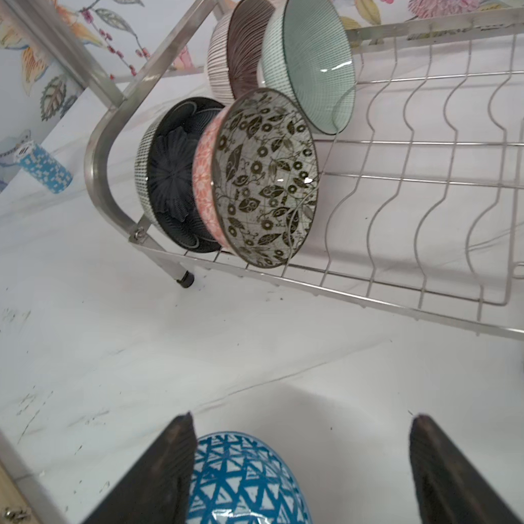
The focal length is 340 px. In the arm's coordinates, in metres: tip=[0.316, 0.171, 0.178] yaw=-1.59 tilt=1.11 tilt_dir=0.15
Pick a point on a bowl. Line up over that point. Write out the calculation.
Bowl: pixel (245, 494)
Where the gripper would land: (378, 469)
Offset right in the picture: about -0.053 m
Offset up in the picture: about -0.012 m
Picture right, in the arm's axes = (cos(yaw), sin(yaw)) = (cos(-1.59), sin(-1.59)) = (-0.019, -1.000)
Picture up, in the arm's axes = (-sin(yaw), cos(yaw)) = (1.000, -0.019)
Move = offset right * picture right + offset up * picture up = -0.053 * (-0.019, -1.000) + (-0.012) * (1.000, -0.019) = (-0.011, 0.053) m
Target = tip + move = (0.316, 0.171) + (-0.011, 0.053) = (0.305, 0.224) m
Distance to move = sqrt((-0.011)^2 + 0.053^2) = 0.054 m
Lined up already (within 0.02 m)? 0.054 >= 0.02, so no
